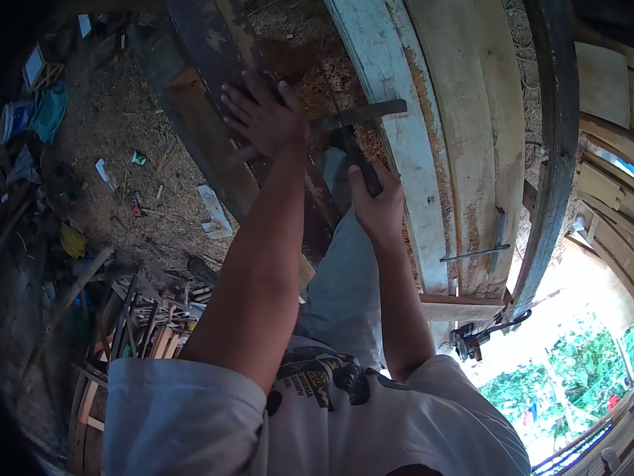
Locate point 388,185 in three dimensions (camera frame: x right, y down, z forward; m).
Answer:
(0.103, -0.077, 0.338)

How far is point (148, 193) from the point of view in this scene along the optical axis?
115.1 cm

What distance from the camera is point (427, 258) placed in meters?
0.680

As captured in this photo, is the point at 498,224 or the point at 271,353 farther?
the point at 498,224

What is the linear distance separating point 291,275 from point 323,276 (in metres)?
0.298

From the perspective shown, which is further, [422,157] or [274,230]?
[422,157]

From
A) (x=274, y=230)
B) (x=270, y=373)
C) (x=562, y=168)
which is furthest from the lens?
(x=562, y=168)

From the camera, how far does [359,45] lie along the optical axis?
33.3 cm

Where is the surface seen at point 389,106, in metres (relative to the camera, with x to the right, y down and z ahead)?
(0.129, -0.249, 0.395)

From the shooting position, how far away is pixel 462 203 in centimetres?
55.1

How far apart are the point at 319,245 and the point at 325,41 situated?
68.4 cm

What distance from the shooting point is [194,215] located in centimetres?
125.8

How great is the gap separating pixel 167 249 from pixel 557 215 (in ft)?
6.830

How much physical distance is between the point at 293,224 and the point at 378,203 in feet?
0.426

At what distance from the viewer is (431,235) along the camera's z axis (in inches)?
24.44

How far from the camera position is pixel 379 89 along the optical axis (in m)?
0.388

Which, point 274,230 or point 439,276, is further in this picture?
point 439,276

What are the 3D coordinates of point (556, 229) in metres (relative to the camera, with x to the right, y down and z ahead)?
(0.895, -0.041, 0.583)

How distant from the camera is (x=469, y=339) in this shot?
97.3cm

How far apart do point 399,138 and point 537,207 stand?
1.974 feet

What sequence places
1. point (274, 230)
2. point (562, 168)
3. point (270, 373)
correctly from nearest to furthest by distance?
point (270, 373) → point (274, 230) → point (562, 168)

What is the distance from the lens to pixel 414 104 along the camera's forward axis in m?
0.403

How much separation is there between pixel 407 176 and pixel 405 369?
0.401 m
